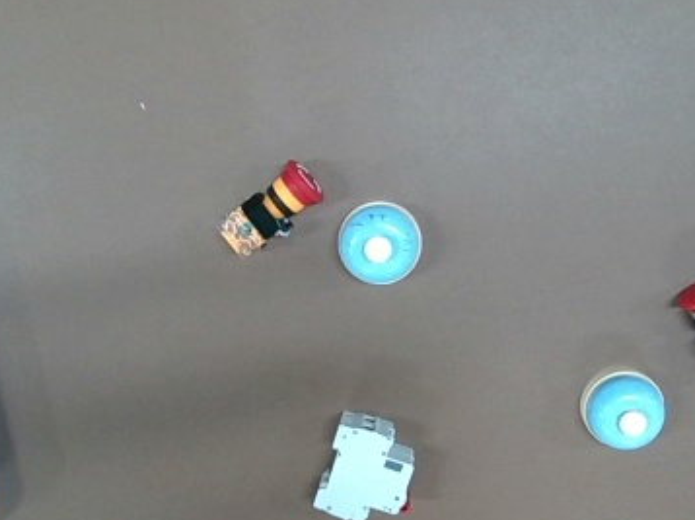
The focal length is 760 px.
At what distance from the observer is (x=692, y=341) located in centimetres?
57.8

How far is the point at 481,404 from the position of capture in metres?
0.601

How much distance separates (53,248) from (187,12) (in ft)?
0.699

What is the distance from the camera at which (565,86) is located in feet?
1.835

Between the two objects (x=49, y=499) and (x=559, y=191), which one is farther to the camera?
(x=49, y=499)

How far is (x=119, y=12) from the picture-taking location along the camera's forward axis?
58.3 centimetres

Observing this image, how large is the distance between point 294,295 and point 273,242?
0.045 m

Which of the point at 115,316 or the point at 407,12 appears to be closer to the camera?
the point at 407,12

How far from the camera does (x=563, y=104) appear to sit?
22.09 inches

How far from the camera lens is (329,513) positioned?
588 millimetres

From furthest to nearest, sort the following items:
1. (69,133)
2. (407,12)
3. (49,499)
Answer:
(49,499) → (69,133) → (407,12)

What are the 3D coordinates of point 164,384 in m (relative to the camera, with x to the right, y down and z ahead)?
(-0.150, 0.103, 0.624)

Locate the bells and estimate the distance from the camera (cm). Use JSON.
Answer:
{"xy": [382, 246], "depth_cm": 55.4}

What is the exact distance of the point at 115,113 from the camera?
0.595m

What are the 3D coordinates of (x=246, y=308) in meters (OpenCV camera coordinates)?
(-0.080, 0.040, 0.608)

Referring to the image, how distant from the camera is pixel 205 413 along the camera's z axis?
0.624 metres

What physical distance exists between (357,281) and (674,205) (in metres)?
0.250

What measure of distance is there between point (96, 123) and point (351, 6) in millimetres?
215
